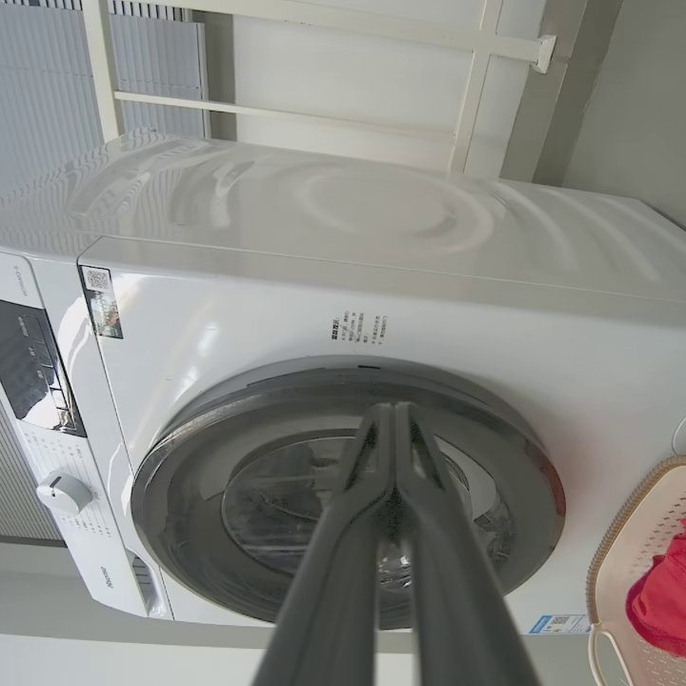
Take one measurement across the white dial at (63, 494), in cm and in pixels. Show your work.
Physical size ~ 5.3 cm
Edge pixels: (44, 477), (80, 509)
Size in pixels = sqrt((80 - 44)**2 + (509 - 477)**2) = 48 px
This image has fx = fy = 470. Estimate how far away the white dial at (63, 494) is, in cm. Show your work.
Depth = focal length * physical size / size in pixels = 470 * 5.3 / 48 = 51.9 cm
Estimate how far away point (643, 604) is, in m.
0.486
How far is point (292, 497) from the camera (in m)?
0.561
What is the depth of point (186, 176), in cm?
57.1
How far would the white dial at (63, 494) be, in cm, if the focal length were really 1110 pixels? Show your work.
Depth = focal length * physical size / size in pixels = 1110 * 5.3 / 48 = 122.6 cm
